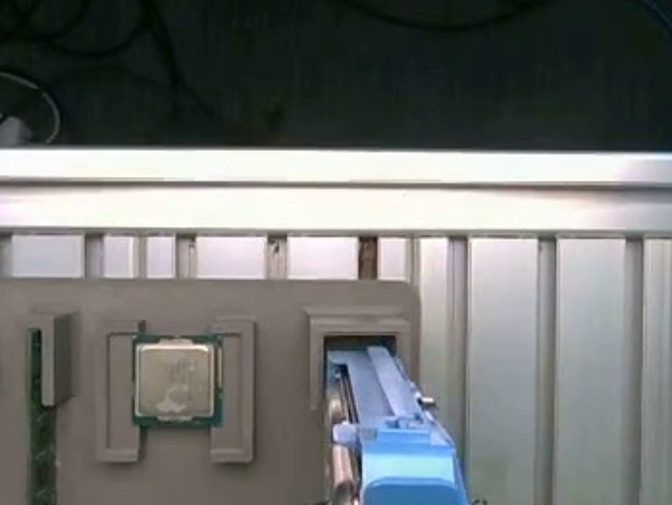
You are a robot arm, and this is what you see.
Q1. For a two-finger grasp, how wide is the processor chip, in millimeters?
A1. 34 mm

